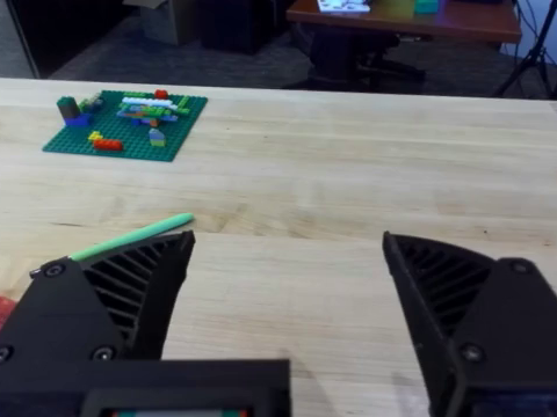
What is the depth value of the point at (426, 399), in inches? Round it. Approximately 11 in
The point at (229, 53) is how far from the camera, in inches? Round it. Approximately 120 in
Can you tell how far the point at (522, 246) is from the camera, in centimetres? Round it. Approximately 40 cm
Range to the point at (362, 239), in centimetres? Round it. Approximately 40 cm
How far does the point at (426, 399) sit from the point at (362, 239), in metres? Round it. Approximately 0.15 m
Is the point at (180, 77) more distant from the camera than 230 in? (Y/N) N
